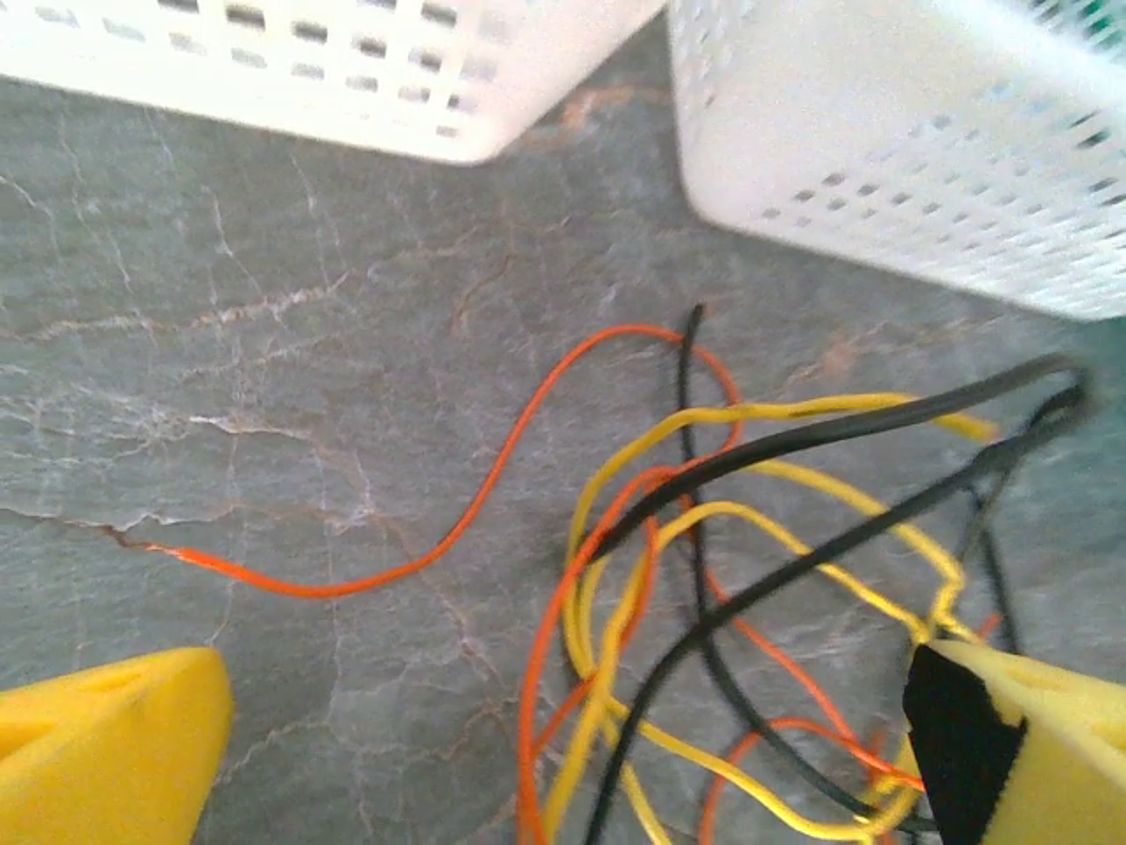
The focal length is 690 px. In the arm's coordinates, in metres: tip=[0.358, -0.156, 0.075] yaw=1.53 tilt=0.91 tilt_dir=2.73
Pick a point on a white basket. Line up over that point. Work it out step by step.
White basket: pixel (933, 139)
Spot straight below the gripper: (445, 686)
Offset right in the picture ≈ 0.081 m
Offset up in the picture ≈ 0.107 m
Picture right, in the arm's axes = (cos(yaw), sin(yaw)) = (cos(1.53), sin(1.53)) = (0.041, 0.999)
Picture up, in the arm's axes = (-sin(yaw), cos(yaw)) = (-0.999, 0.041)
Move = offset right × picture right + offset up × picture up = 0.081 × (0.041, 0.999) + 0.107 × (-0.999, 0.041) = (-0.104, 0.085) m
New position = tip + move = (0.358, -0.156) + (-0.104, 0.085) = (0.254, -0.071) m
Length of the move = √((-0.104)² + 0.085²) = 0.134 m
Lined up before the move (within 0.02 m)? 0.134 ≥ 0.02, so no
